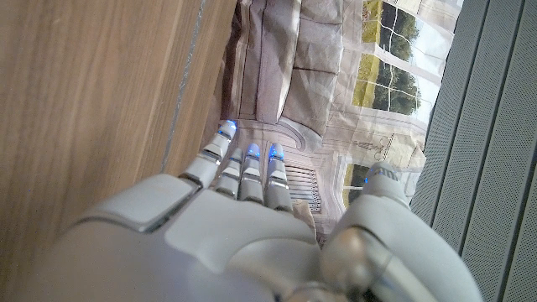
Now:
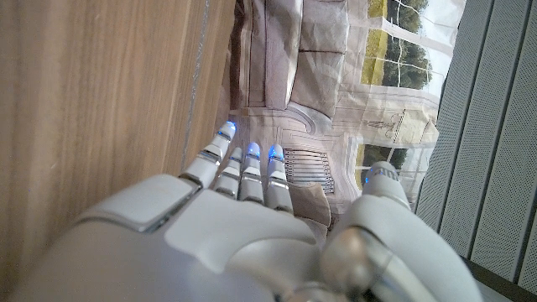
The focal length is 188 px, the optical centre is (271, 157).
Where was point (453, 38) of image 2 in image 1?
[441, 69]
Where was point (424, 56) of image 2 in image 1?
[413, 84]
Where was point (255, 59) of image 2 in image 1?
[249, 71]
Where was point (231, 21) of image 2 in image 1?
[227, 32]
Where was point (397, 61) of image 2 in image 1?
[387, 86]
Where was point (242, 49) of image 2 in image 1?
[236, 61]
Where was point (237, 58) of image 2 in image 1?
[231, 69]
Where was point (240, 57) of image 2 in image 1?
[234, 69]
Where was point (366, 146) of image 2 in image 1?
[355, 166]
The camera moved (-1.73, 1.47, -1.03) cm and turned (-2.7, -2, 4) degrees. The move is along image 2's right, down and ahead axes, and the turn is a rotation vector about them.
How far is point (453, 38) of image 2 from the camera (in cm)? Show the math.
Same point in image 1: (441, 69)
Lens distortion: small, but non-square pixels can throw off triangulation
Depth by eye: about 71.0 cm
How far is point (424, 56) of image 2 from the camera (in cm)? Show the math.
Same point in image 1: (413, 84)
Lens distortion: small, but non-square pixels can throw off triangulation
Depth by eye: about 63.4 cm
